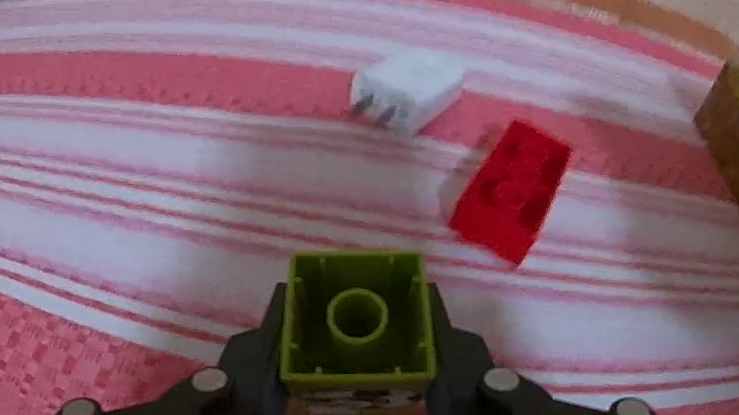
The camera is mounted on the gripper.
(1) With a gradient filter shading the upper part of the frame, which of the green brick seen at (x=360, y=322) or the red brick seen at (x=508, y=189) receives heavier shading?
A) the green brick
B) the red brick
Solution: B
(2) If you stood behind the lens, would the green brick seen at (x=360, y=322) be on your right compared to the red brick seen at (x=508, y=189)?
A) yes
B) no
Solution: B
(3) Where should a robot be, left or right of the striped cloth seen at (x=77, y=197), to push it away from the side edge of the picture it's nearest?
A) left
B) right
Solution: A
(4) In a depth map coloured red for near and blue for far, would the red brick seen at (x=508, y=189) be bluer than the green brick seen at (x=360, y=322)?
A) yes
B) no
Solution: A
(5) To set a cup down right next to the red brick seen at (x=508, y=189), which side of the image should it go on, right or left?
A) right
B) left
Solution: A
(6) In an upside-down mirrored copy of this picture, flipped only top to bottom, which half holds the part of the striped cloth seen at (x=77, y=197): right or left?
A) right
B) left
Solution: B
